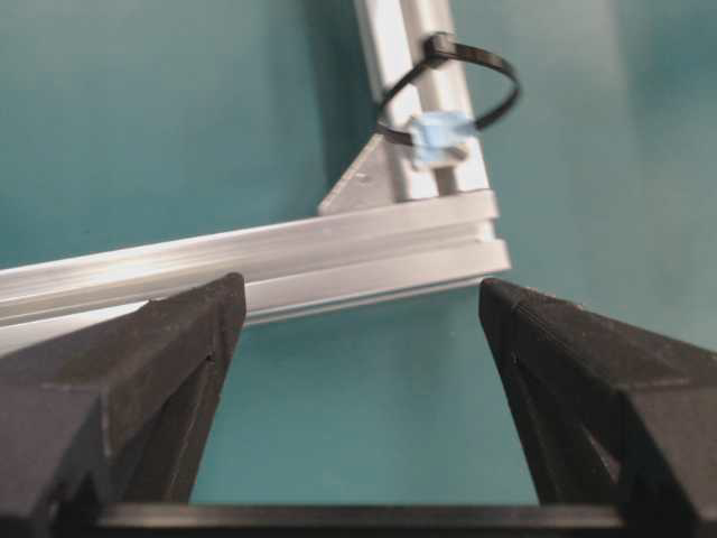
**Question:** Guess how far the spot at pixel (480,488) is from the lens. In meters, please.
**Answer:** around 0.256 meters

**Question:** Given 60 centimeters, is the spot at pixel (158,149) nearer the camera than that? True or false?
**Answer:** true

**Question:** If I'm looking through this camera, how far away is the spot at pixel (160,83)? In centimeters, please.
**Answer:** around 28.0 centimeters

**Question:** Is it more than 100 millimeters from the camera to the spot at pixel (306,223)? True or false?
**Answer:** true

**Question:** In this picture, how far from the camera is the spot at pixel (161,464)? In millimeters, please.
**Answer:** around 123 millimeters

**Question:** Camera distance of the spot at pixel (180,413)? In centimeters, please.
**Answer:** around 13.5 centimeters

